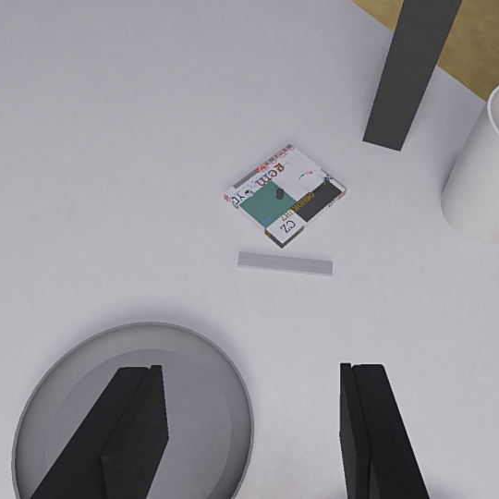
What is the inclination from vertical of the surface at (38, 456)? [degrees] 63
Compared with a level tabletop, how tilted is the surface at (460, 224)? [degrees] 84
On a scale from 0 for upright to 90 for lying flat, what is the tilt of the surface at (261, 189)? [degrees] 90
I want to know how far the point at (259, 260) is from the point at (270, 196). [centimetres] 6
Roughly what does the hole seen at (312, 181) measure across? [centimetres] 2
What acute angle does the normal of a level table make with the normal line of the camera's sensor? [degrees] 30
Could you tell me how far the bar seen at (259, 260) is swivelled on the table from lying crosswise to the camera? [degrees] 7
